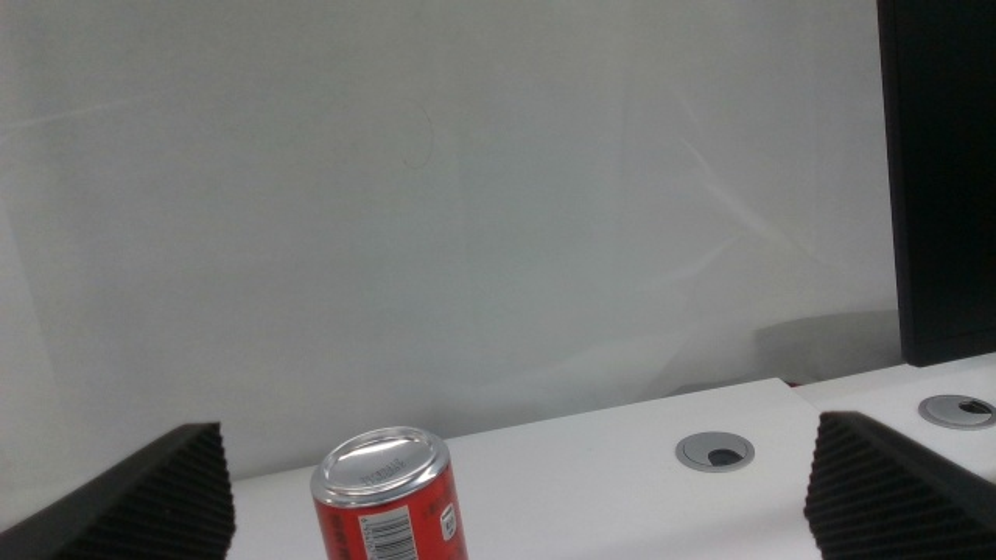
(1) I need to know whether the can at (382, 479) is less than 9.3 in from the hand's fingertips.
[A] No
[B] Yes
Solution: [B] Yes
